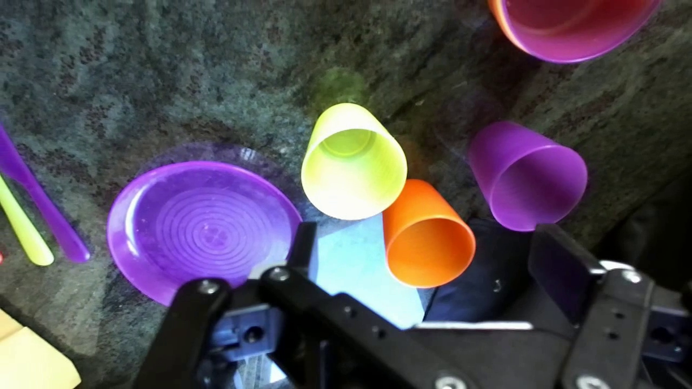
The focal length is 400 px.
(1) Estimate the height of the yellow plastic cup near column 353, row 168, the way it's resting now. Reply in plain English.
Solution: Its top is 8.3cm up.
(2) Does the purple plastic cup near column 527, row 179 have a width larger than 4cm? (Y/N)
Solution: Y
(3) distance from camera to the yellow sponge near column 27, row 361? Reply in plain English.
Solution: The yellow sponge near column 27, row 361 sits about 42.7cm away.
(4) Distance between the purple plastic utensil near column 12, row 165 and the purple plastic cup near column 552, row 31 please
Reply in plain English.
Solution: Straight line: 46.3cm.
